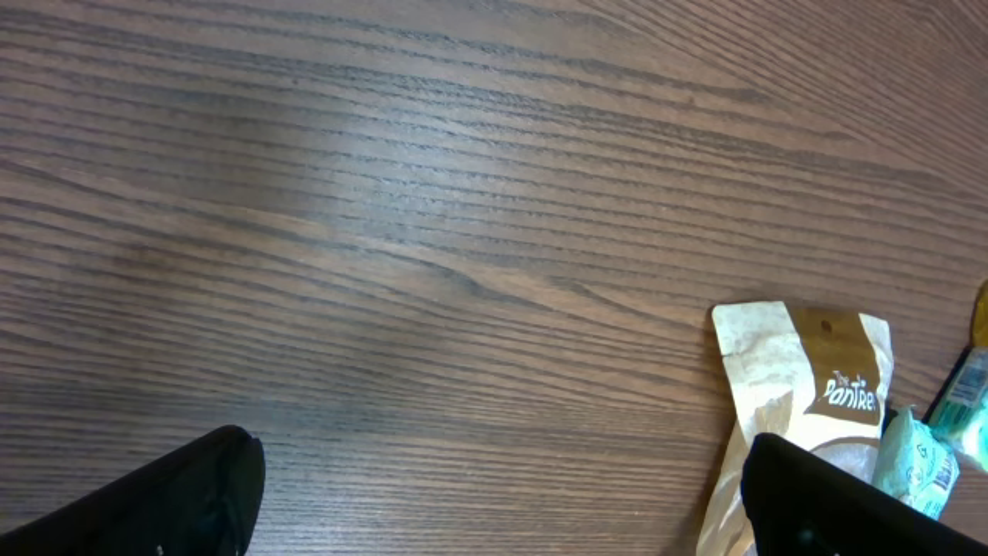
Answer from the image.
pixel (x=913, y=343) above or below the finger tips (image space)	above
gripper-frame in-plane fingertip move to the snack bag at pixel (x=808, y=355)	right: 6 inches, down: 3 inches
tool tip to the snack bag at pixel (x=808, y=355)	9 inches
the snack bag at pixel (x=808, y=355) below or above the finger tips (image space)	above
